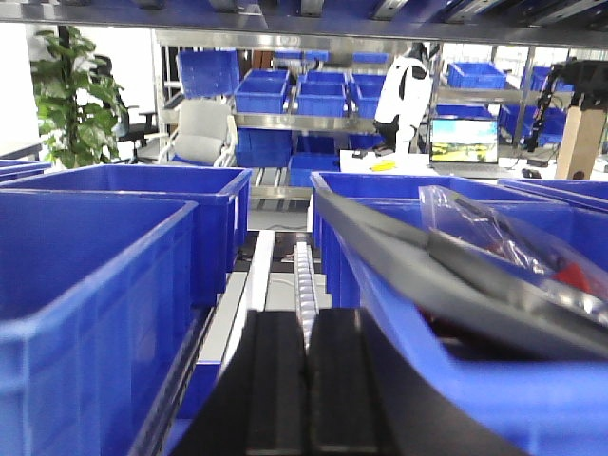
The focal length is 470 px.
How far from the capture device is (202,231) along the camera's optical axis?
686mm

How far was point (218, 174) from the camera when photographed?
1025 mm

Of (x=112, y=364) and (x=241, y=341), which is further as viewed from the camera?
(x=112, y=364)

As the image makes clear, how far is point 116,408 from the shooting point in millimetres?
365

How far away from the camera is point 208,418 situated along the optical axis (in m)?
0.082

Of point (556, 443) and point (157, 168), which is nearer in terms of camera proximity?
point (556, 443)

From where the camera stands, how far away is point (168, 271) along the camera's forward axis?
1.649 ft

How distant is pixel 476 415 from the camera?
0.617 ft

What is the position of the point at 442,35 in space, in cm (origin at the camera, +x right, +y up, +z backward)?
(28.6, 36.6, -96.6)

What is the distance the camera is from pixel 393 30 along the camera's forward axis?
3.144 feet

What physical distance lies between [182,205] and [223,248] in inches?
3.90

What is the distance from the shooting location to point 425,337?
0.230 meters

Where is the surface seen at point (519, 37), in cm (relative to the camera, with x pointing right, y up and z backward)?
(45.2, 37.0, -98.8)

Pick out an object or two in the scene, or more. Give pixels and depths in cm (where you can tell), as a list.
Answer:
- plastic bag [513, 242]
- roller track [301, 285]: 78.1 cm

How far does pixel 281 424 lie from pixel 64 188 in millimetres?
913

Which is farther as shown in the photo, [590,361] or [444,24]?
[444,24]

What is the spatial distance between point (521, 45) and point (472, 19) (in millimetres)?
114

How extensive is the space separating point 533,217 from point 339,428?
0.670 metres
